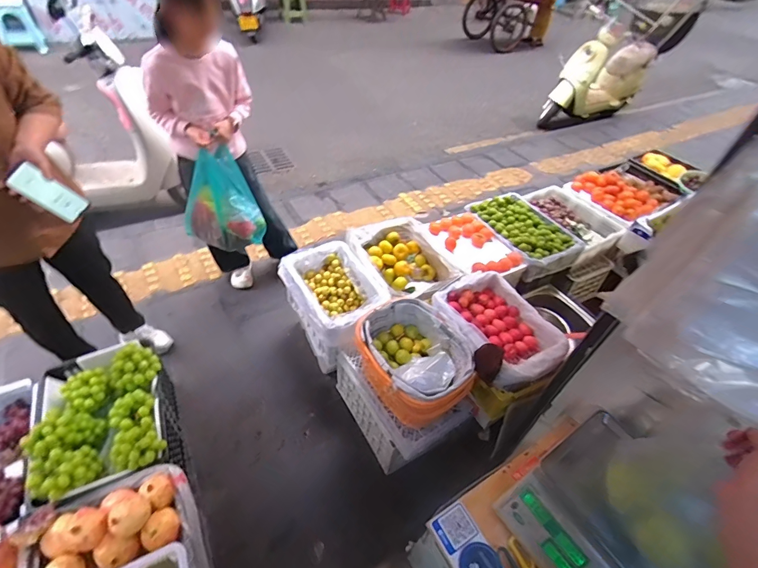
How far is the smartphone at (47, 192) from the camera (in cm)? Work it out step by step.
Edges: (11, 170), (81, 215)
Actual size across the line of sight ≈ 21.4 cm
Size in the image = sqrt((81 - 11)^2 + (215 - 170)^2) = 83 px
Focal length ≈ 390 px
Distance = focal length * actual size / size in the image = 390 * 21.4 / 83 = 100.6 cm
